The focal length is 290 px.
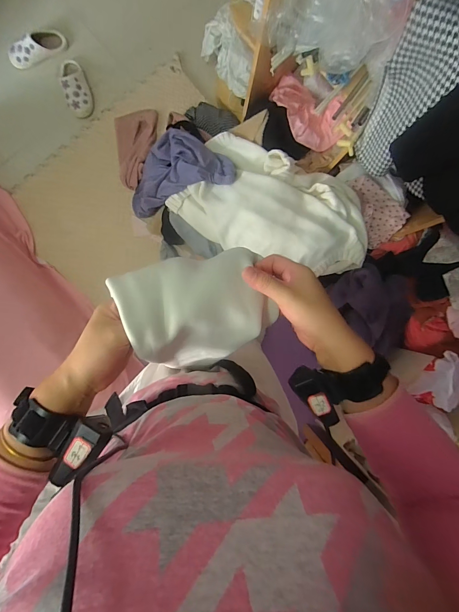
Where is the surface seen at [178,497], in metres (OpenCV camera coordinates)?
(-0.035, 0.131, 0.200)

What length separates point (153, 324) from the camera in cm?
29.5

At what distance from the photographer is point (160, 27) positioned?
1.46 metres

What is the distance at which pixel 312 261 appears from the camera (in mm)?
1198

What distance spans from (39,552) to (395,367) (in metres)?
1.51

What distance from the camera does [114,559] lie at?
0.17 m

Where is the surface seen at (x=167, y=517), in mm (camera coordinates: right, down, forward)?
(-40, 136, 187)

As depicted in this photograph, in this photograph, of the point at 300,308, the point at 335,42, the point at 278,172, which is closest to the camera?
the point at 300,308

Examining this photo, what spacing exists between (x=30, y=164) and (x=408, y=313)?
6.489ft

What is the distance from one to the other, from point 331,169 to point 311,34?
56.3cm

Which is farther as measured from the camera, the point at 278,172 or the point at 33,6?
the point at 33,6

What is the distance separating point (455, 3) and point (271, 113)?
61.0cm

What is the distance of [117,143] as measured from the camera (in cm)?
138.0

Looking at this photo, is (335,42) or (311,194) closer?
(335,42)

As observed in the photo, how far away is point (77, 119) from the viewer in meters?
1.41

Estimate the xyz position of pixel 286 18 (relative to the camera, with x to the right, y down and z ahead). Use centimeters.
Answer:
(15.8, -80.5, 81.5)

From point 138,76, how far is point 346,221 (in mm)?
1239

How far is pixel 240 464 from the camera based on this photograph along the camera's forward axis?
23.4 centimetres

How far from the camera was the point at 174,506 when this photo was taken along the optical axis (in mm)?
194

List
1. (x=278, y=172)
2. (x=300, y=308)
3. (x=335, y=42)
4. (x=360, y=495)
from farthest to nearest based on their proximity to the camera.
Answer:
(x=278, y=172)
(x=335, y=42)
(x=300, y=308)
(x=360, y=495)

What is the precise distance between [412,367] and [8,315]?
1.62 m

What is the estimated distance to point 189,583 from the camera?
15.8cm

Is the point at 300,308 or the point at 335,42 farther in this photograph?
the point at 335,42
